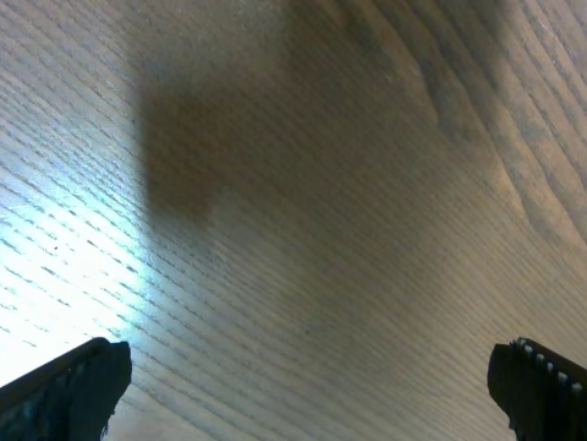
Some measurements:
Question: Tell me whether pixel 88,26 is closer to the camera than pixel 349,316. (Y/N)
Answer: Y

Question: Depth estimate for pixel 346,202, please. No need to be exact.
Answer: 7 inches

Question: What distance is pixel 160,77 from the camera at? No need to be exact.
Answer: 6 inches

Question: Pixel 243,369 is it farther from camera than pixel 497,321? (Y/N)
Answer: N

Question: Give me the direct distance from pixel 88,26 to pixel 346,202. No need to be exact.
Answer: 5 inches

